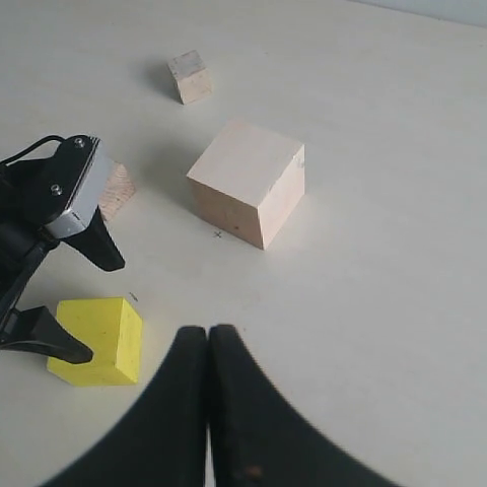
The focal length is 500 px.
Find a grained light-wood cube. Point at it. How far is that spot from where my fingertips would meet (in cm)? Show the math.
Where the fingertips would meet: at (207, 364), depth ≈ 12.0 cm
Grained light-wood cube: at (119, 189), depth ≈ 53.9 cm
Forward = object depth - fingertip depth = 53.9 - 12.0 = 41.9 cm
Right of the fingertips ≈ -9.0 cm
Down from the fingertips ≈ -7.1 cm
Total distance = √(forward² + right² + down²) = √(41.9² + (-9.0)² + (-7.1)²) = 43.4 cm
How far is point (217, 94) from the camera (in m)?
0.624
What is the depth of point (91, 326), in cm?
42.2
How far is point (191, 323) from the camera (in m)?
0.472
